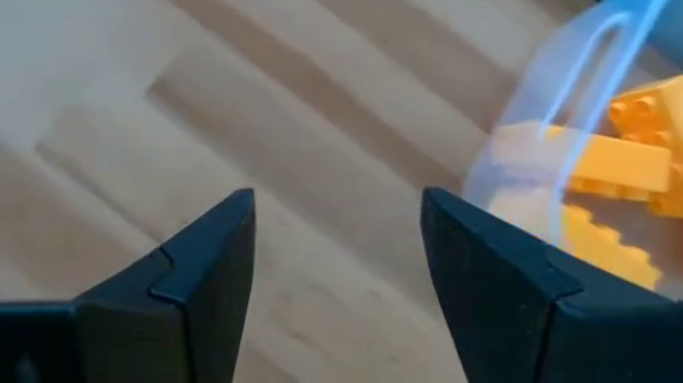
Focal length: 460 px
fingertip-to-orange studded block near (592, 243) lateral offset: right 11.5 cm
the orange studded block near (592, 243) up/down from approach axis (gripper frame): down 5.8 cm
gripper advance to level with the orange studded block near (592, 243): 7.0 cm
